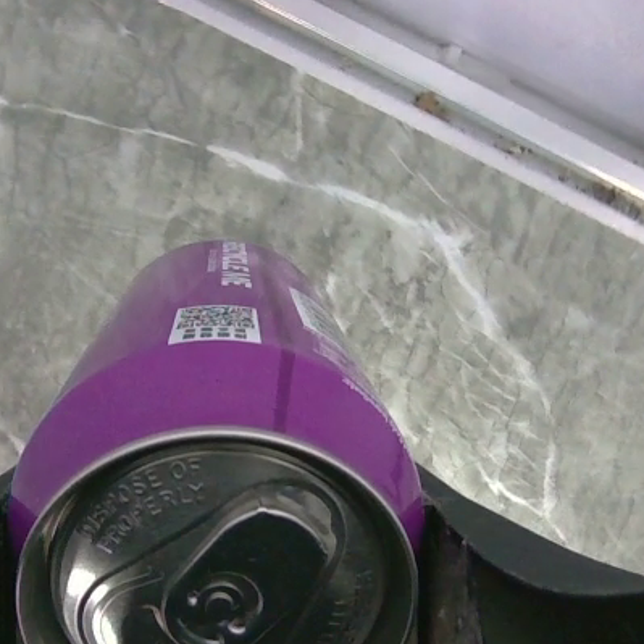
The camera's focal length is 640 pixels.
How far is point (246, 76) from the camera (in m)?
0.232
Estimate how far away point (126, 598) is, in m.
0.096
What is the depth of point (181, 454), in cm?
9.2
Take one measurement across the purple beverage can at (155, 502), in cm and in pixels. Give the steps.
Actual span ≈ 6.6 cm
Edges: (11, 516), (417, 478)
Span in the image = √((417 - 11)² + (516 - 478)²) = 408 px
